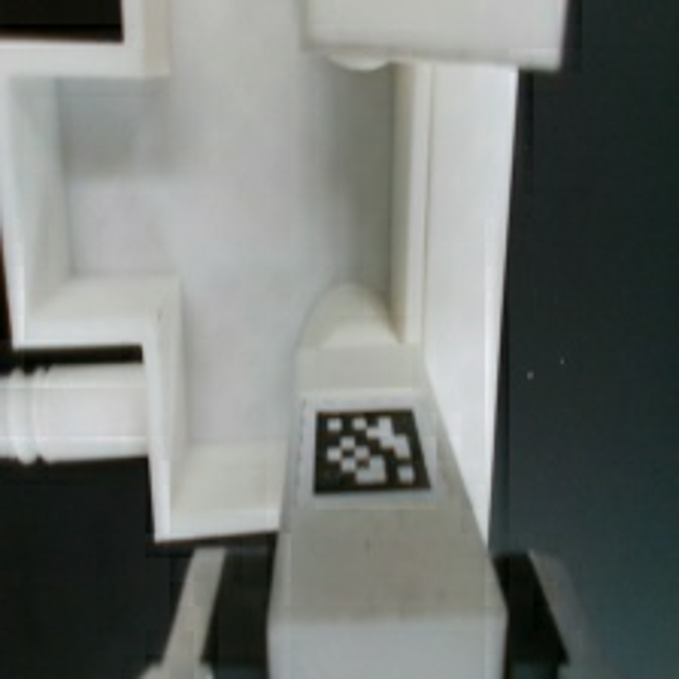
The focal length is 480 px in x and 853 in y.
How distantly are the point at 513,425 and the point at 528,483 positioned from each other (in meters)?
0.014

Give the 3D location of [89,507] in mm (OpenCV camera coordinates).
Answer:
(-83, 32, 156)

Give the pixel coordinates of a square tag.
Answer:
[371,450]

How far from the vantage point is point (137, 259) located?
5.62 inches

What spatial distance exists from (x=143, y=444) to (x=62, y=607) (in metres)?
0.057

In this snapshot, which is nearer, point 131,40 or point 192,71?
point 131,40

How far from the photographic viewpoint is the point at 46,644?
163mm

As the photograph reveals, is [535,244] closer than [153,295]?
No

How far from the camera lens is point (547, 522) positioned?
0.569ft

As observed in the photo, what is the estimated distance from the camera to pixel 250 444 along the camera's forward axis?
6.12 inches

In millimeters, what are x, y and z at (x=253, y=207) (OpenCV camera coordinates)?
(-28, -21, 144)

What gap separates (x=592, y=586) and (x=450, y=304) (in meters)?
0.102

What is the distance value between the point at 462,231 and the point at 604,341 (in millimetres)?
73

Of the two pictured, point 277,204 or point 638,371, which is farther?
point 638,371

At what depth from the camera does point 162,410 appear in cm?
12.7

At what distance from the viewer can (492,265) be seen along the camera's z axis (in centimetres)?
12.4

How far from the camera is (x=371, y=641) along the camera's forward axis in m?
0.058

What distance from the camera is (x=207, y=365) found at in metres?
0.151
